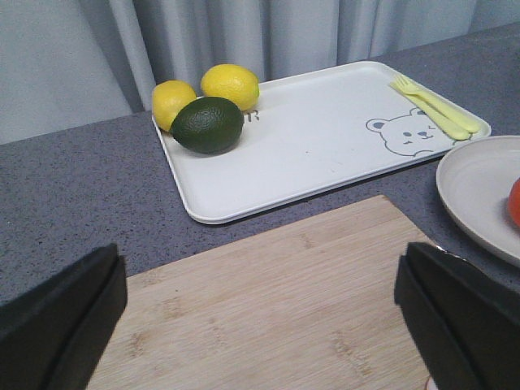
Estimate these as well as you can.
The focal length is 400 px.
Which way to the tray seen at (325, 138) from the tool tip, left or right? Reply in plain English.
Answer:
With the gripper as reference, the tray seen at (325, 138) sits to the right.
How far ahead of your fingertips is the tray seen at (325, 138), counting only the way the gripper faces, in metres? Reply in plain English.
Answer:
For the fingertips to be even with the tray seen at (325, 138), the arm must advance 0.386 m.
